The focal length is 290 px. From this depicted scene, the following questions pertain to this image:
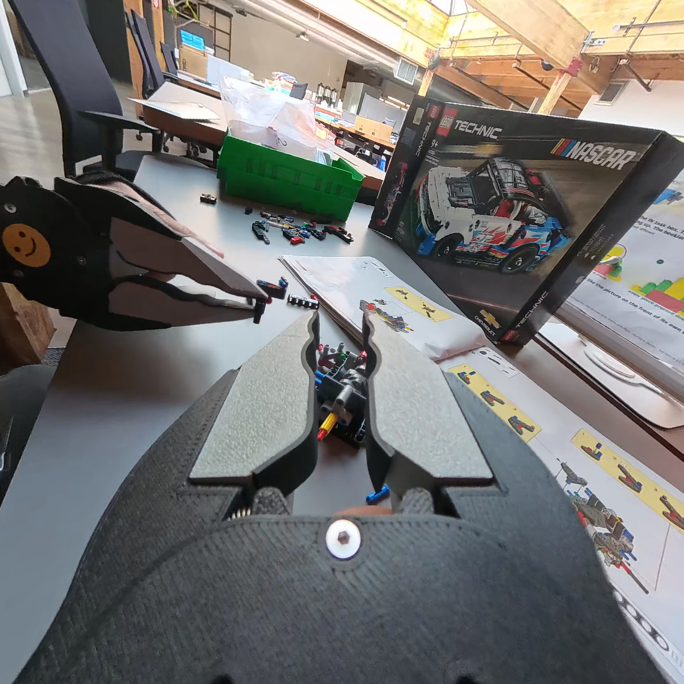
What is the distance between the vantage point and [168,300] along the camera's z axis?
19.8cm

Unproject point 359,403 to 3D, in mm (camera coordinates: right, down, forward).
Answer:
(12, 44, 207)

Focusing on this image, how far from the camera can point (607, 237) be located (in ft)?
1.088

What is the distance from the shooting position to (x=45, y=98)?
359.1cm

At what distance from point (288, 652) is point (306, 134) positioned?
81.3cm

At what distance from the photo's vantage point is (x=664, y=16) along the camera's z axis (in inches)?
162.08

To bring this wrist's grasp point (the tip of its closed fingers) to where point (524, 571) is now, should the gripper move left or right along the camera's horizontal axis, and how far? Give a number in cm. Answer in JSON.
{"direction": "right", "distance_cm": 3.0}

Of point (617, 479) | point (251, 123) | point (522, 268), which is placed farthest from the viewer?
point (251, 123)

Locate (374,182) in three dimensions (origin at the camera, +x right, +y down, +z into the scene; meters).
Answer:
(0.100, -0.491, 0.885)

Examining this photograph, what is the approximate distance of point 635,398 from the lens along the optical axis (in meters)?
0.409

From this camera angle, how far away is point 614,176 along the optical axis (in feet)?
0.968

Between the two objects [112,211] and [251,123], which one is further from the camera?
[251,123]

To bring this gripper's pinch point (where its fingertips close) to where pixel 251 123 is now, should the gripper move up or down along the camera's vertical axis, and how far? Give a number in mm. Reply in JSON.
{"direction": "up", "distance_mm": 437}

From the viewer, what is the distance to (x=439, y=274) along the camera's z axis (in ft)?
1.745

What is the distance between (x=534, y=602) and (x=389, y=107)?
244.54 inches

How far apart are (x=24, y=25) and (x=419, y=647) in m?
1.664

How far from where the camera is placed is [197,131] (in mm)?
644

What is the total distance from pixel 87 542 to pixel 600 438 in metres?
0.434

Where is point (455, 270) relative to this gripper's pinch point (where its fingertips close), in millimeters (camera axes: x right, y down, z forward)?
(197, -110, 344)

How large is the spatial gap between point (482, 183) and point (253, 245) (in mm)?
372

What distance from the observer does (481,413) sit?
80mm

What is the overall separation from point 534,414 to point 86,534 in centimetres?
36.8

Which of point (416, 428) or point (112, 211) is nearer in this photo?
point (416, 428)

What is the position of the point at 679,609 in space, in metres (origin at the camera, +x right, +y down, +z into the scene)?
(0.223, 0.176, 0.189)

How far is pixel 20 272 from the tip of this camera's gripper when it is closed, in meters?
0.209

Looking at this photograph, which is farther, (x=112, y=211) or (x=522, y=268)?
(x=522, y=268)

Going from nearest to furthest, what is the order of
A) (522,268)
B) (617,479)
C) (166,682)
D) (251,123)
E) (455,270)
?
(166,682), (617,479), (522,268), (455,270), (251,123)
